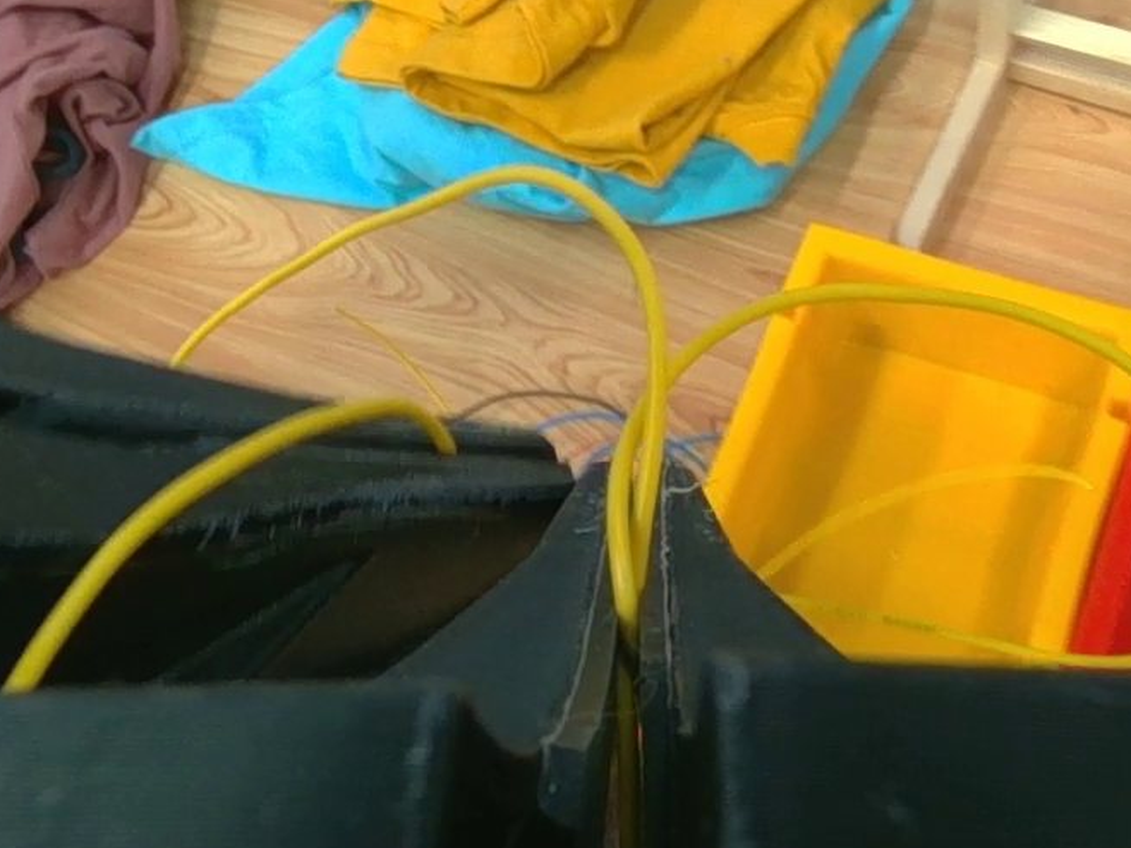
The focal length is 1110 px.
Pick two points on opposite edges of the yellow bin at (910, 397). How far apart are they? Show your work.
Physical size ≈ 11.8 cm
Opposite edges: (730, 427), (1093, 537)
Size in the image = √((1093 − 730)² + (537 − 427)²) = 379 px
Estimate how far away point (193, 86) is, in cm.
59.1
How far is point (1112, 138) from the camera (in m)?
0.461
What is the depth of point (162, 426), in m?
0.109
